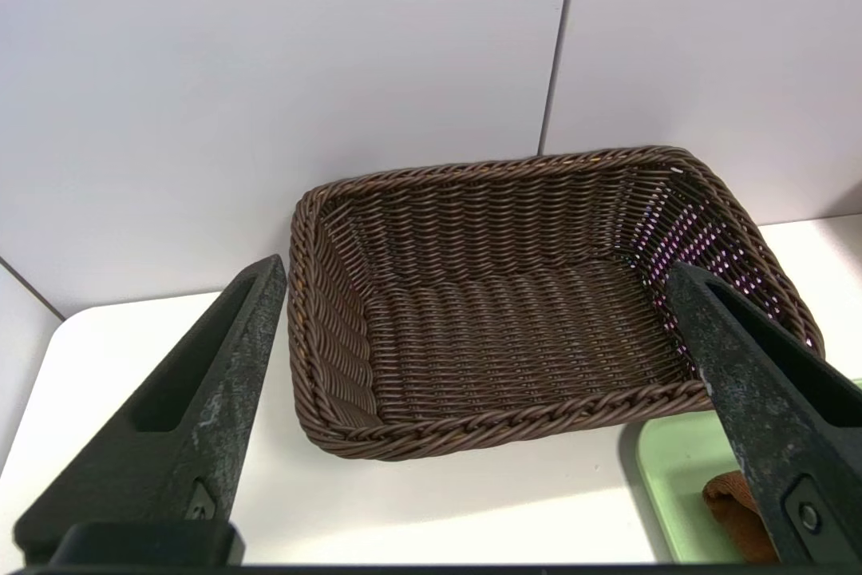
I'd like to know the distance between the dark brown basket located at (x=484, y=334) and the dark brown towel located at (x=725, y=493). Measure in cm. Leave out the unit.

18.4

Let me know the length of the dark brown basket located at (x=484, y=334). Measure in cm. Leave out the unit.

29.6

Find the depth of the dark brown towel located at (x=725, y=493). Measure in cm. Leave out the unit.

30.3

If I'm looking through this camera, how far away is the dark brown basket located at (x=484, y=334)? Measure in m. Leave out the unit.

0.392

